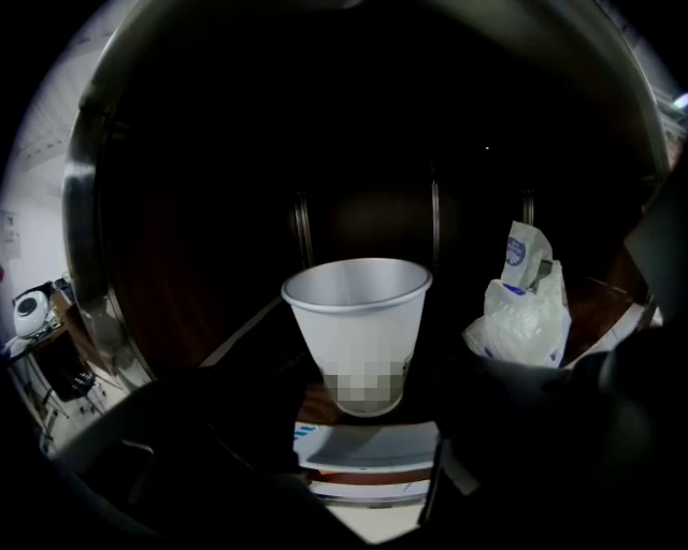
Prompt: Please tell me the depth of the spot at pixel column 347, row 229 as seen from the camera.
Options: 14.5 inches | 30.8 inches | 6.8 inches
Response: 14.5 inches

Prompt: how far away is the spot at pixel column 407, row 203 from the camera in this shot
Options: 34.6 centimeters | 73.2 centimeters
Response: 34.6 centimeters

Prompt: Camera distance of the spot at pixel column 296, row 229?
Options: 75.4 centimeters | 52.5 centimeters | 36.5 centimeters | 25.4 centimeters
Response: 36.5 centimeters

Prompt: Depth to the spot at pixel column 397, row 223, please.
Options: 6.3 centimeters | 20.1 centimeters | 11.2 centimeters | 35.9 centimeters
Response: 35.9 centimeters

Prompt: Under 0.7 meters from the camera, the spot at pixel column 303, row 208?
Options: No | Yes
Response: Yes

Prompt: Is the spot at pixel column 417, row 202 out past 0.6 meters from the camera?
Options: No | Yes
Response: No

